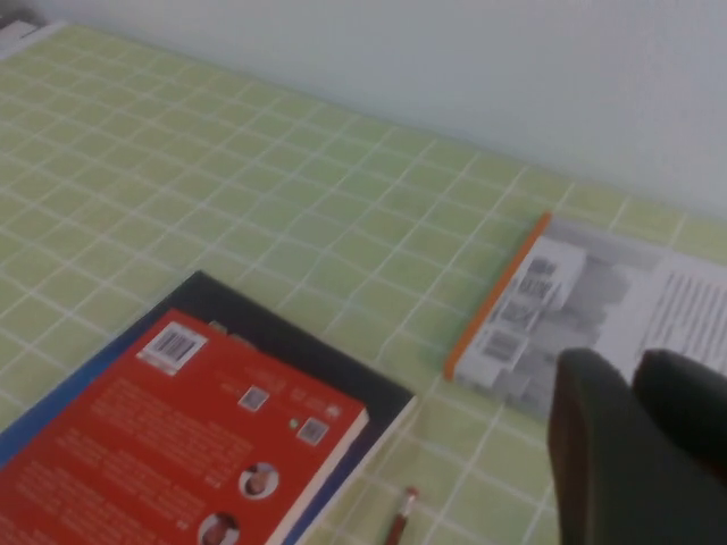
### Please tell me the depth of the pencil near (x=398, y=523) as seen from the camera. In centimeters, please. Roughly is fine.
41 cm

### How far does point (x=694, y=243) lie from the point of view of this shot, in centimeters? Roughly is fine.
56 cm

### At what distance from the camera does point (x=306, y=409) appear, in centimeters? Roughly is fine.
44 cm

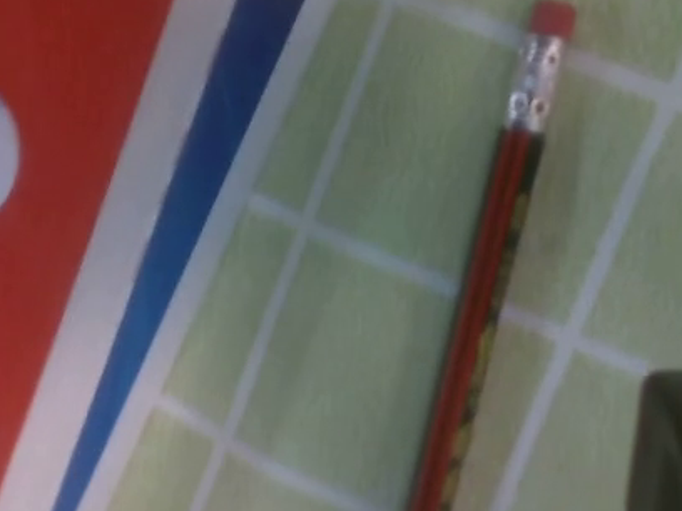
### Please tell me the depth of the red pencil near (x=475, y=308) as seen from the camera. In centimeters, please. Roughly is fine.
16 cm

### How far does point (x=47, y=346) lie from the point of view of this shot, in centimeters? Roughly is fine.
16 cm

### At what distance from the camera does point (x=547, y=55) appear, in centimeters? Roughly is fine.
16 cm

